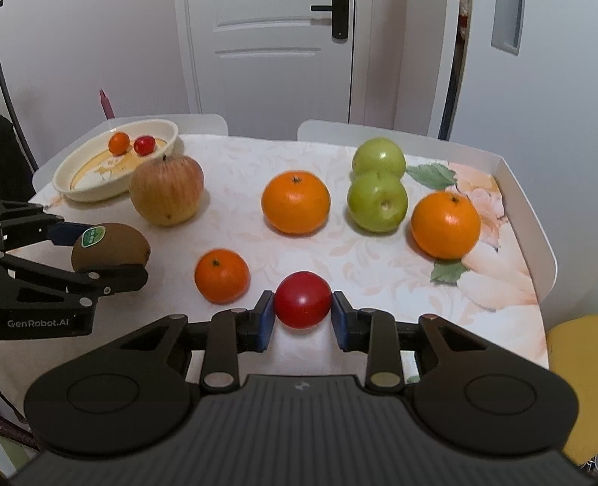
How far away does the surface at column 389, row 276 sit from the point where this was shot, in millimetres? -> Looks like 210 mm.
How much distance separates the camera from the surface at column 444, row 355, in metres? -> It's roughly 0.063 m from the lens.
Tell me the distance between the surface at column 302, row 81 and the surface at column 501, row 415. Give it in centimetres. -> They're about 127.5 cm apart.
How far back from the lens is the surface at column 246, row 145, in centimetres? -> Somewhere near 36.1 cm.
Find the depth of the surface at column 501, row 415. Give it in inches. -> Estimated at 1.5 in.
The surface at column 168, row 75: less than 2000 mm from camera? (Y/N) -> Y
